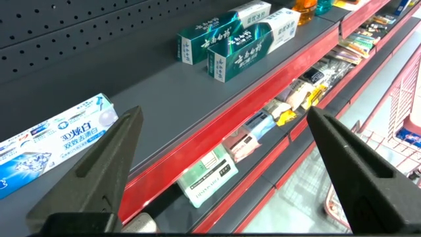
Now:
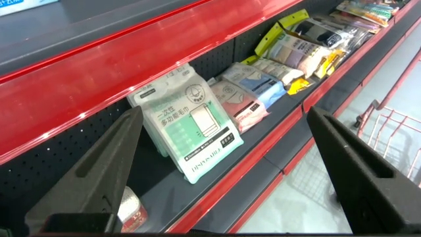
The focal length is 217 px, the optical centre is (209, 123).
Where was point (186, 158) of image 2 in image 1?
[191, 187]
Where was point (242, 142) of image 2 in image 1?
[237, 171]
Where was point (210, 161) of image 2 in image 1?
[210, 189]
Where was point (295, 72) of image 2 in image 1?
[283, 105]
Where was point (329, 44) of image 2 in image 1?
[313, 81]
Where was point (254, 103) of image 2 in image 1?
[247, 135]
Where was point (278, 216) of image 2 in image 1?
[270, 225]
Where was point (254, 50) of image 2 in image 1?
hidden
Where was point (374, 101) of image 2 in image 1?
[358, 122]
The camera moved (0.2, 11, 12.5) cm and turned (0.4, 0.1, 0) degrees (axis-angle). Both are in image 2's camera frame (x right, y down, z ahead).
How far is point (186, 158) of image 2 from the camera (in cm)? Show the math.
Same point in image 1: (191, 187)
Lens distortion: small
Corrected for the turn = (191, 187) rotated by (-0.4, -0.1, 0) degrees = (191, 189)
Shift in y = 189 - 158 = 31 px
Pixels from centre = 189 - 123 = 66 px
Depth = (focal length * move down - pixels from centre * move ahead) / shift = (217 * 11 - 66 * 12.5) / 31 = (2387 - 825) / 31 = 1562 / 31 = 50.4 cm
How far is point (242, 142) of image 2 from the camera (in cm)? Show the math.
Same point in image 1: (237, 171)
Lens distortion: small
Corrected for the turn = (237, 171) rotated by (-0.4, -0.1, 0) degrees = (237, 173)
Shift in y = 173 - 142 = 31 px
Pixels from centre = 173 - 123 = 50 px
Depth = (focal length * move down - pixels from centre * move ahead) / shift = (217 * 11 - 50 * 12.5) / 31 = (2387 - 625) / 31 = 1762 / 31 = 56.8 cm
